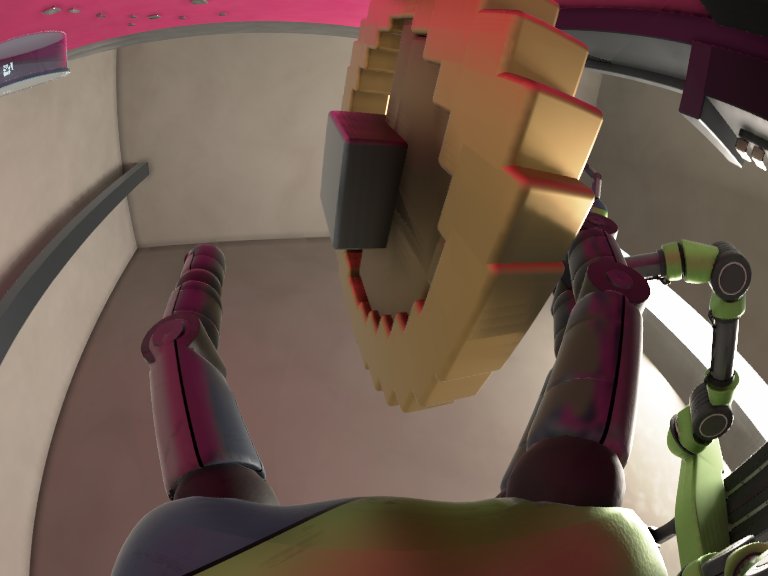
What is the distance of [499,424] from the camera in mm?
1009

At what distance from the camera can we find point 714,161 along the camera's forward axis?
1.136 metres

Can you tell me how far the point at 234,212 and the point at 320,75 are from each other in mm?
849

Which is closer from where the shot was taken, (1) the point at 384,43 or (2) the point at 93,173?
(1) the point at 384,43

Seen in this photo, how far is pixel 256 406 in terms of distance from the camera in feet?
3.108

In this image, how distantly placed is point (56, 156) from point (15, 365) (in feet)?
2.377

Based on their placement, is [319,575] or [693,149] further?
[693,149]

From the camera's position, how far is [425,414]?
40.13 inches

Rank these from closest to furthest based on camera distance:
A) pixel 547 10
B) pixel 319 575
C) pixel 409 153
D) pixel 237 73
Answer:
pixel 319 575, pixel 547 10, pixel 409 153, pixel 237 73

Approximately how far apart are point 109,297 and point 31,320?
2.018 feet

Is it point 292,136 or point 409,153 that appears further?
point 292,136

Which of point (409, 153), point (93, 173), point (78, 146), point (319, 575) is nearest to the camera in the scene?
point (319, 575)

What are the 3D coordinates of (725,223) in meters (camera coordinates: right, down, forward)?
(1.899, -0.359, 1.140)

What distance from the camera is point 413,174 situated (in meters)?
0.101

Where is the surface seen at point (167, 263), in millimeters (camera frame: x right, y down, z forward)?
(-1128, -128, 1492)

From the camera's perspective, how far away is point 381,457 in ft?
2.866

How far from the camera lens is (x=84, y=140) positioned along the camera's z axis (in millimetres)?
886

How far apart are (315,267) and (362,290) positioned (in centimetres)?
150.8

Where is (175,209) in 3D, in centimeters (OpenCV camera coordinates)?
(-112.7, -42.4, 153.6)

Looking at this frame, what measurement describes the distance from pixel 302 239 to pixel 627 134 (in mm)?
2280

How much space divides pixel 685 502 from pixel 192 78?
2322mm

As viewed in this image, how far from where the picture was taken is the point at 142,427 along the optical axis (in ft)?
2.556

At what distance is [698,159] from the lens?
1238 mm
